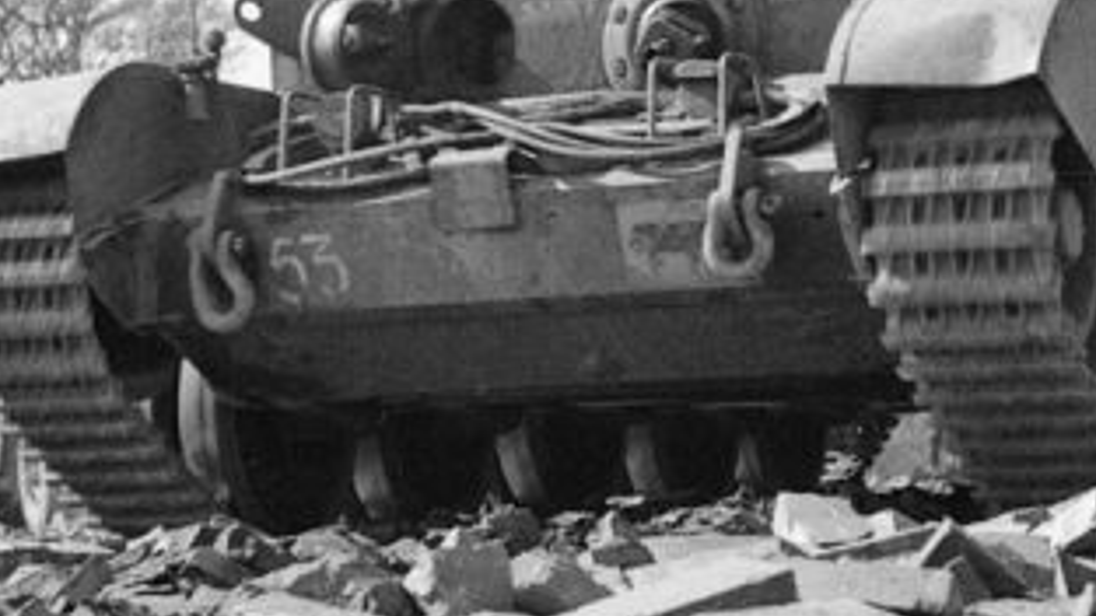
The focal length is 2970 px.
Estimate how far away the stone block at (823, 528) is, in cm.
743.8
